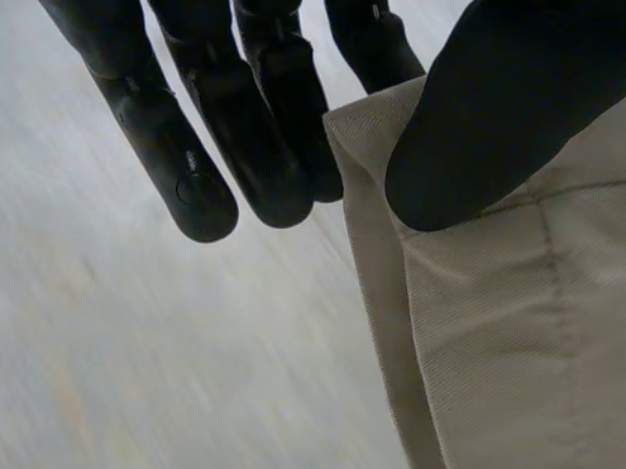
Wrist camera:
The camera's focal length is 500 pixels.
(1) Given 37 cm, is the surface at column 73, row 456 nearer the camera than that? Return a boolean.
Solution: false
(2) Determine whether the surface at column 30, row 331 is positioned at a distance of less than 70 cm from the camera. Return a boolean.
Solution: true
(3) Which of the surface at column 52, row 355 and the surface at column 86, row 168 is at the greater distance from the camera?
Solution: surface at column 86, row 168
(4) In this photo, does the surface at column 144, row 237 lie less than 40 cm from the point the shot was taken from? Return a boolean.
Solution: false
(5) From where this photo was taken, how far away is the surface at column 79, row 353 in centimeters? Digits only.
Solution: 56.1
